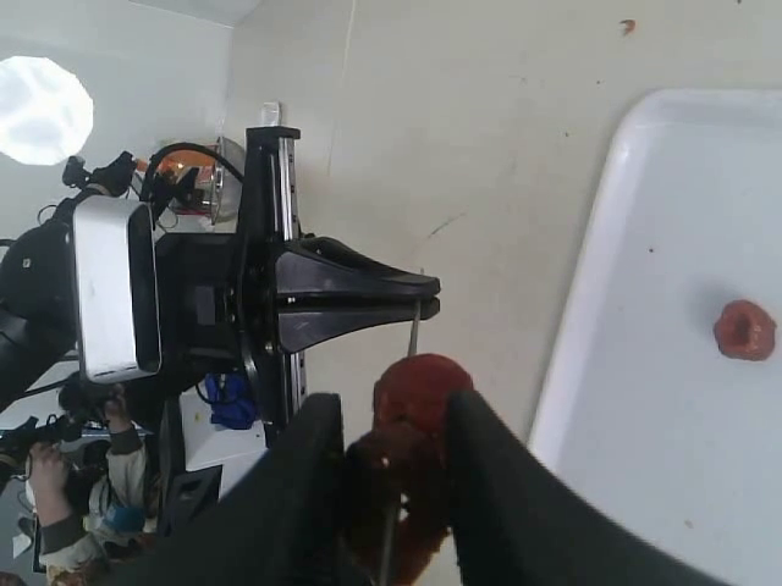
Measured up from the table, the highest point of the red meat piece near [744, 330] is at 21 millimetres.
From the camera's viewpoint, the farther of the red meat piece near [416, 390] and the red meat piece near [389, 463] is the red meat piece near [416, 390].
